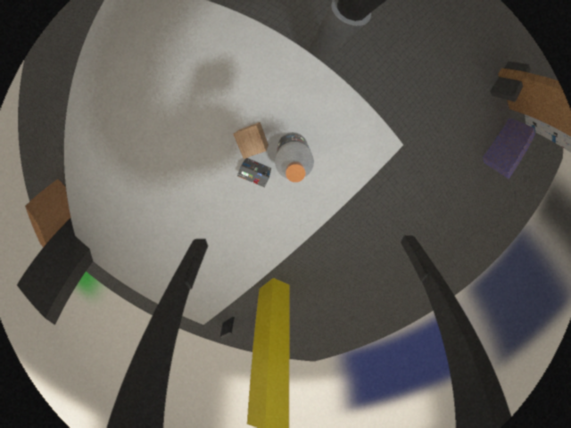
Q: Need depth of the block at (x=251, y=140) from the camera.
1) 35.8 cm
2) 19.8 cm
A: 1)
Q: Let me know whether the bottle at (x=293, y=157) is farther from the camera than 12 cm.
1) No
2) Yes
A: 2)
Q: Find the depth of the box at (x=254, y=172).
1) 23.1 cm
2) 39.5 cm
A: 2)
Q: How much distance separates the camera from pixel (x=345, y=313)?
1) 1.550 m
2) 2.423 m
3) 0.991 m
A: 2)
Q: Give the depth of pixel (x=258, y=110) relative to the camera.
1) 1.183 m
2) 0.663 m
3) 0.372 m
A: 3)
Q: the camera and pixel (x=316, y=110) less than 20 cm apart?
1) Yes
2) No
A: 2)
